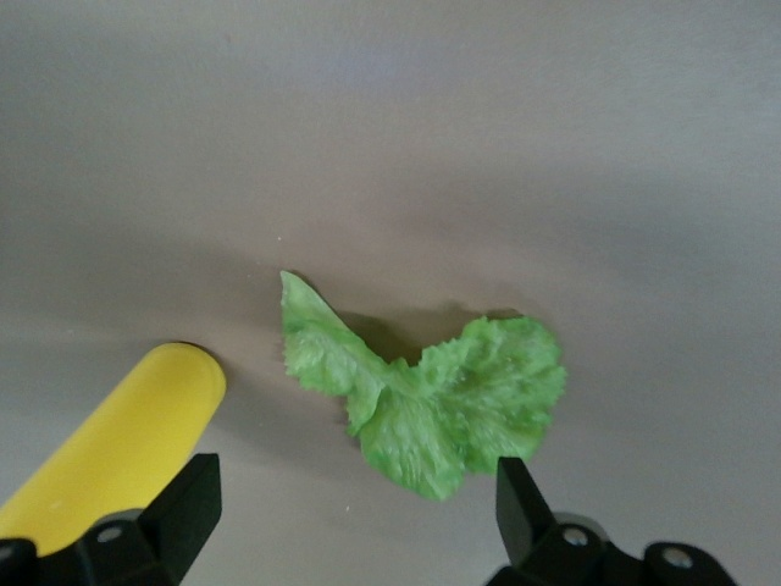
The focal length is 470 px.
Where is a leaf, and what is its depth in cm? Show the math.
Position in the image: (428, 391)
Edge pixels: (286, 371), (550, 421)
Size in pixels = √((550 − 286)² + (421 − 371)²) = 269 px
True size ≈ 14.7 cm
Distance = focal length × true size / size in pixels = 470 × 14.7 / 269 = 25.7 cm
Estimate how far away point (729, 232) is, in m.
0.221
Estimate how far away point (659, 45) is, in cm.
19.0
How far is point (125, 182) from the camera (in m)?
0.220
